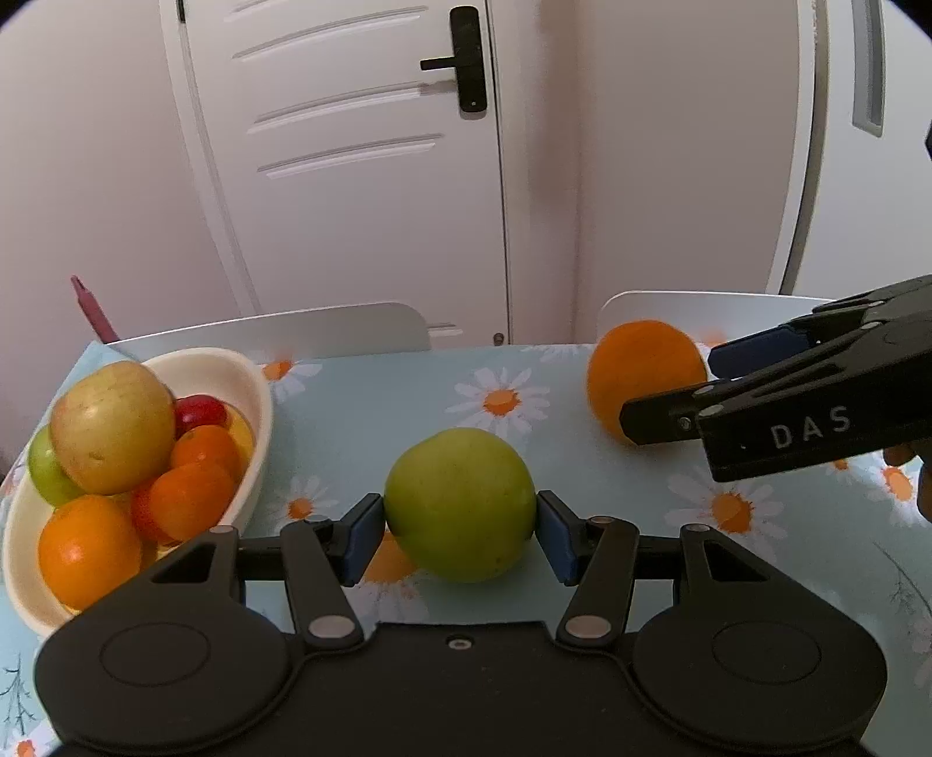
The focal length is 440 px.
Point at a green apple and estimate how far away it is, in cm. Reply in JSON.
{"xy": [461, 505], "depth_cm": 12.5}
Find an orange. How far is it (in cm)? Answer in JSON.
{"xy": [642, 358], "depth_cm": 18.1}
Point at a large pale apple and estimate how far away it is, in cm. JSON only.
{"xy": [111, 427], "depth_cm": 14.5}
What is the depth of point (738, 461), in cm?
7.9
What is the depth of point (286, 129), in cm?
87.3
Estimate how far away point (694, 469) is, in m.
0.186
